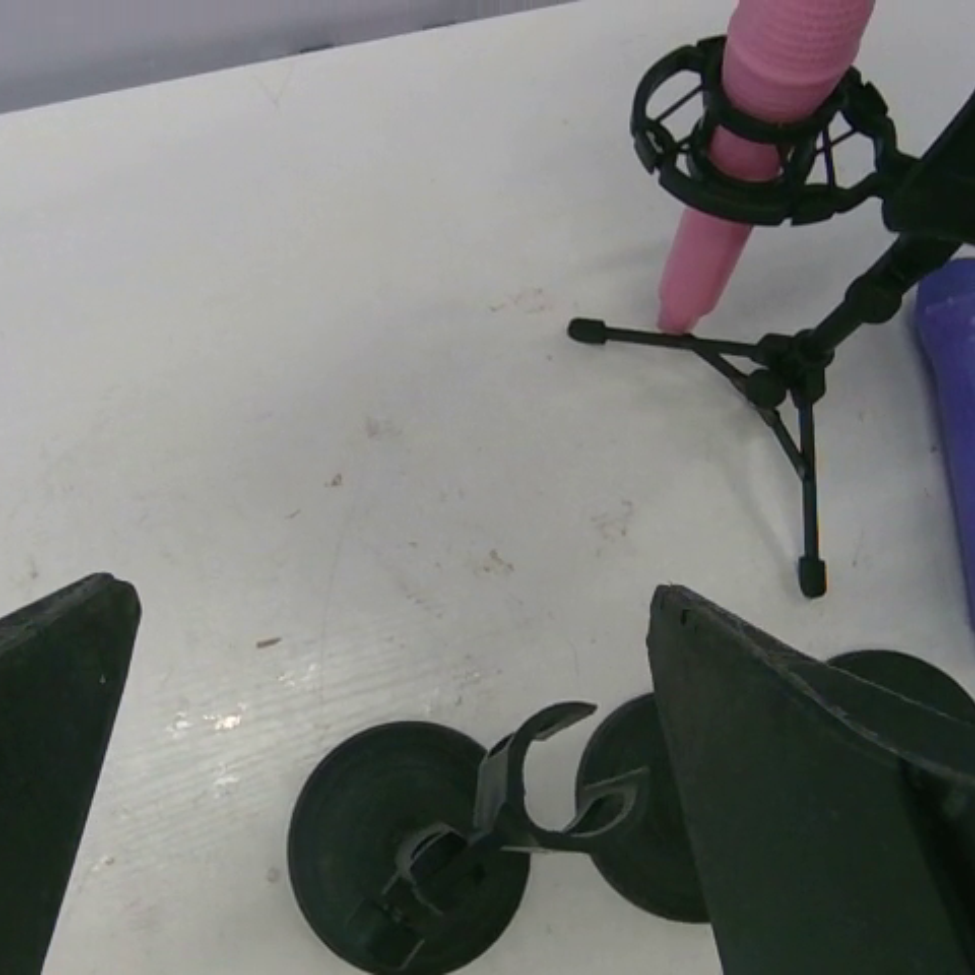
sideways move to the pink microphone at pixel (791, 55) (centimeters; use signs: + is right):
13.2
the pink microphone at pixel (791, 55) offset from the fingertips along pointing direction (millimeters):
229
